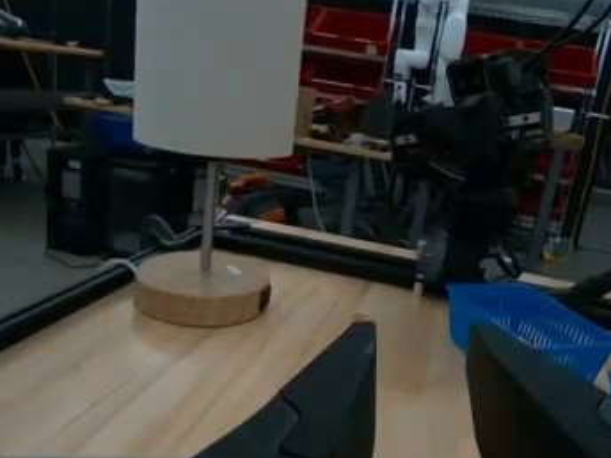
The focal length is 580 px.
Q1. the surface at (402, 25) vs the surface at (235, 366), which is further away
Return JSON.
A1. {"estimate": "surface at (402, 25)"}

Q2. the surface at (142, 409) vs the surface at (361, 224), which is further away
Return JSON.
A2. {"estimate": "surface at (361, 224)"}

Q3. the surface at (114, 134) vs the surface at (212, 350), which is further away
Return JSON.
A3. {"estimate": "surface at (114, 134)"}

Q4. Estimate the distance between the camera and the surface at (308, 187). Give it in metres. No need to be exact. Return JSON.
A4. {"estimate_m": 3.2}

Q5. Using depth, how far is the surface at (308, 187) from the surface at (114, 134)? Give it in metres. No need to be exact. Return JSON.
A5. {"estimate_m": 1.1}

